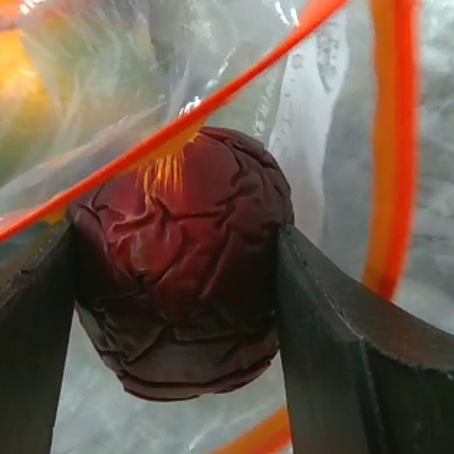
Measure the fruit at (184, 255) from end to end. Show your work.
Real size ≈ 5.7 cm
Opposite edges: (177, 153), (195, 395)
Size in pixels = √((195 − 177)² + (395 − 153)²) = 243 px
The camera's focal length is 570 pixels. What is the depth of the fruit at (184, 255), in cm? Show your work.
Distance = focal length × real size / size in pixels = 570 × 5.7 / 243 = 13.4 cm
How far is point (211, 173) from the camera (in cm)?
13.1
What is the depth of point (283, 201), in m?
0.141
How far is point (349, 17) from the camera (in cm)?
19.9
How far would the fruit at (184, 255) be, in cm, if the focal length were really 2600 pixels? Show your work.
Distance = focal length × real size / size in pixels = 2600 × 5.7 / 243 = 61.0 cm
